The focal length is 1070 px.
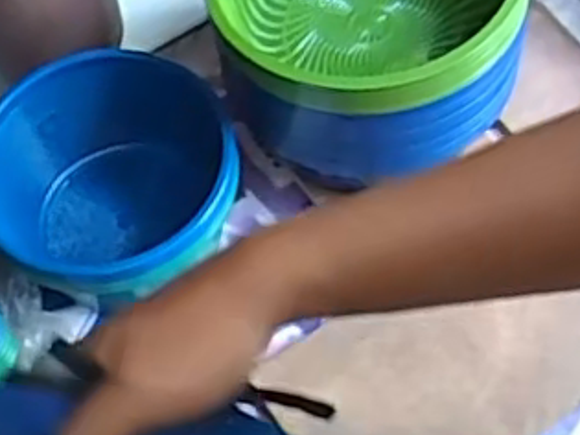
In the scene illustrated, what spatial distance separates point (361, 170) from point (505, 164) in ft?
2.08

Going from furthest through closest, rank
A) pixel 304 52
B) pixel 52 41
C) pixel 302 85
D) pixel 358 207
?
pixel 52 41
pixel 304 52
pixel 302 85
pixel 358 207

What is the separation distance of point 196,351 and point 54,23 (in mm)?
856

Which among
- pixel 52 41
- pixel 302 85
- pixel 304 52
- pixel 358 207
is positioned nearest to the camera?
pixel 358 207

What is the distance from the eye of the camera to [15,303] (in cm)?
113.2

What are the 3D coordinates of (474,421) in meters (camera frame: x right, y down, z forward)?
(0.181, 0.200, 1.041)

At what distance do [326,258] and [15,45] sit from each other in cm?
84.9

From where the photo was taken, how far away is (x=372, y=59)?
111.1 cm

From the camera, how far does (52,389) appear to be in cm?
39.4

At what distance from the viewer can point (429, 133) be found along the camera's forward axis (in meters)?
1.05

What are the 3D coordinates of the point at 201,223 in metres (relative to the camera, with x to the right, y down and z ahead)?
(-0.086, 0.007, 1.044)

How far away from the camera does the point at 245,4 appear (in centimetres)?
108.9

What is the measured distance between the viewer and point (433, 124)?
3.430 feet

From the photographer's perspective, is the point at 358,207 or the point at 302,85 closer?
the point at 358,207

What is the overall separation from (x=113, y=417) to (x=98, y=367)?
0.93 inches

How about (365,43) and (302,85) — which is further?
(365,43)

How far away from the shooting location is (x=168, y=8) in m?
1.32

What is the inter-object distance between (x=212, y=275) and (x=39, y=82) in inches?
28.46

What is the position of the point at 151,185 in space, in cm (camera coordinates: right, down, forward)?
(-15.0, -3.5, 116.9)

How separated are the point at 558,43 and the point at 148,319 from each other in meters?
0.98

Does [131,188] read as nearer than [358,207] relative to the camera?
No

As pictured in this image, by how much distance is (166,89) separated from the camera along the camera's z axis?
1131mm

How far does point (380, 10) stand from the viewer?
1151 mm
